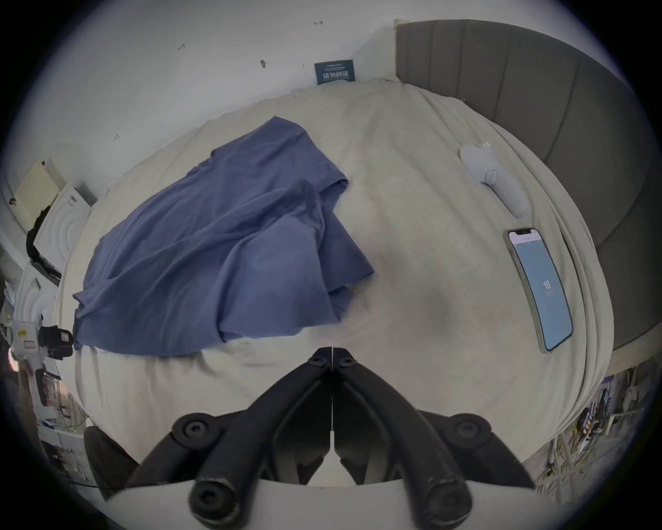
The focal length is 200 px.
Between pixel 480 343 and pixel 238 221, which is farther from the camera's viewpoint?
pixel 238 221

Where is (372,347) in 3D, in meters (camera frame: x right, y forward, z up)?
(0.032, 0.141, -0.063)

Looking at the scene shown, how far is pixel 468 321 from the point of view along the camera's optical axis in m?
0.136

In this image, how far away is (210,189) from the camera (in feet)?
0.874

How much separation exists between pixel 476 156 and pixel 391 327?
0.255m

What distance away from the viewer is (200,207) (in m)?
0.250

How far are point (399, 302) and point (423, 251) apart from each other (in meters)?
0.056

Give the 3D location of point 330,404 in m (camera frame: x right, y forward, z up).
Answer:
(0.000, 0.084, -0.072)

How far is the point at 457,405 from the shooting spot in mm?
106

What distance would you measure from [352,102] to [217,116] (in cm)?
76.4

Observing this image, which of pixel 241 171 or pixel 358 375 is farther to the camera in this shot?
pixel 241 171

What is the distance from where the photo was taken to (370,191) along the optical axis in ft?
0.688

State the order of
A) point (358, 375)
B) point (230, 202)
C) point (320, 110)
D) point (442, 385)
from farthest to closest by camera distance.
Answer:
point (320, 110)
point (230, 202)
point (442, 385)
point (358, 375)

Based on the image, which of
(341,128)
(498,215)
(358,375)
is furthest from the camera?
(341,128)

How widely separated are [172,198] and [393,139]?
0.413 metres

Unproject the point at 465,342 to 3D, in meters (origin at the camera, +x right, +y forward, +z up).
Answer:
(0.111, 0.129, -0.063)

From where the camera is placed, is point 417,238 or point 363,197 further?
point 363,197

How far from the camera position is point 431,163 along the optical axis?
0.730 ft

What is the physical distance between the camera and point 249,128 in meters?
0.383

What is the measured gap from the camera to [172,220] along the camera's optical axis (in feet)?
0.820

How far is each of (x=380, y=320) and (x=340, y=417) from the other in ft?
0.279

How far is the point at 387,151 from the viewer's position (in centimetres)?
24.3

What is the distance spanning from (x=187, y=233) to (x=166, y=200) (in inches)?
6.41
